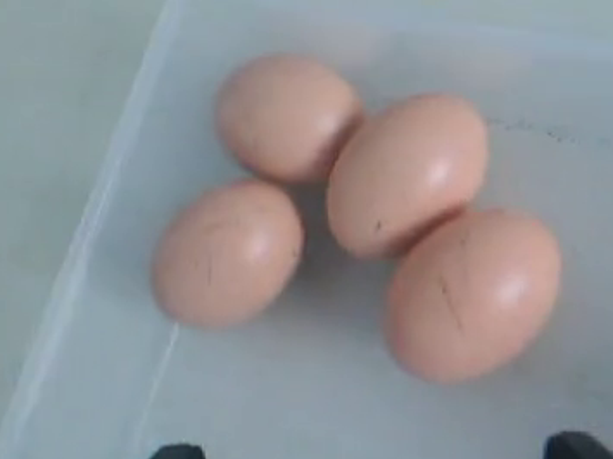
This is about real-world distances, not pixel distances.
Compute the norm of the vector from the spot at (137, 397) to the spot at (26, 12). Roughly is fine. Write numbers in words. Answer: nineteen centimetres
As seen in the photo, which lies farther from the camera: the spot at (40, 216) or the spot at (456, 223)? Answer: the spot at (40, 216)
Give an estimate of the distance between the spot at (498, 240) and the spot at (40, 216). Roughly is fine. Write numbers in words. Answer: twenty-one centimetres
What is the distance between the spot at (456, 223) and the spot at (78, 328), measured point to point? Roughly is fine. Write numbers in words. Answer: seventeen centimetres
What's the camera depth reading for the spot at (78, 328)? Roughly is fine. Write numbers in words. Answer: thirty-four centimetres
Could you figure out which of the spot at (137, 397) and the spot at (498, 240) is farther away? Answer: the spot at (137, 397)
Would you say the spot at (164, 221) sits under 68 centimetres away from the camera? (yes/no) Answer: yes
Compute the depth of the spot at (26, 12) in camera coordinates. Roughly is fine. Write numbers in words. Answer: forty centimetres
